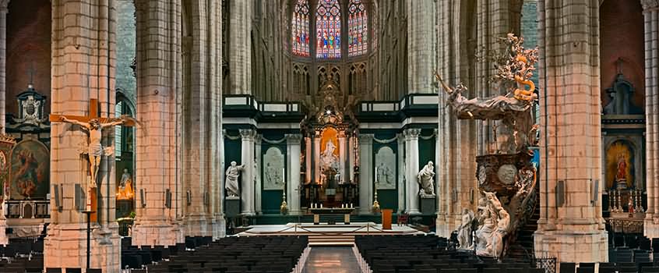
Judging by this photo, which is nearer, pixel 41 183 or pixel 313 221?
pixel 41 183

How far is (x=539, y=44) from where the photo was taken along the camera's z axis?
2161 cm

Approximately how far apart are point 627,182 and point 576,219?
67.7 ft

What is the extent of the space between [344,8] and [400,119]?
1212 inches

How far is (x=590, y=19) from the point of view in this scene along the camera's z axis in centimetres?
2083

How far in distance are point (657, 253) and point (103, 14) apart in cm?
1568

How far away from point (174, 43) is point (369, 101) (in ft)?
80.2

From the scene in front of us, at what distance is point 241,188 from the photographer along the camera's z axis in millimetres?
46750

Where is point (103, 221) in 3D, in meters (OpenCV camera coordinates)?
(-5.64, 2.13, 20.23)

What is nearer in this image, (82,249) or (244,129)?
(82,249)

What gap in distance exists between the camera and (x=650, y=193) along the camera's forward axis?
26.4 metres

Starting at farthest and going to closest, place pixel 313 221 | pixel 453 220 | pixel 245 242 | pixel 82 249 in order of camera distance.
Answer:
pixel 313 221
pixel 453 220
pixel 245 242
pixel 82 249

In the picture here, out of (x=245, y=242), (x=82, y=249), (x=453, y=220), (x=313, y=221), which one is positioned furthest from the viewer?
(x=313, y=221)

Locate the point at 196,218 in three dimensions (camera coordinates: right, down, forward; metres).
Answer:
(-5.78, 3.54, 35.22)

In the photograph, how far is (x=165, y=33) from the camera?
2767cm

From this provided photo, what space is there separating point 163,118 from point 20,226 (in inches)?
530

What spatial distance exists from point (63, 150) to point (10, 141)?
9396 mm

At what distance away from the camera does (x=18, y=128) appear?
39.3 metres

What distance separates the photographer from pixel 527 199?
23531 mm

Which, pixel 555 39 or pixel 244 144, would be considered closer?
pixel 555 39

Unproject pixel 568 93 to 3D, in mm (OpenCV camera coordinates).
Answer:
(6058, -1097, 20547)

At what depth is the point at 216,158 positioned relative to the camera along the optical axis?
37.5 metres

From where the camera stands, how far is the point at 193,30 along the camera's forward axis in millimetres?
35156
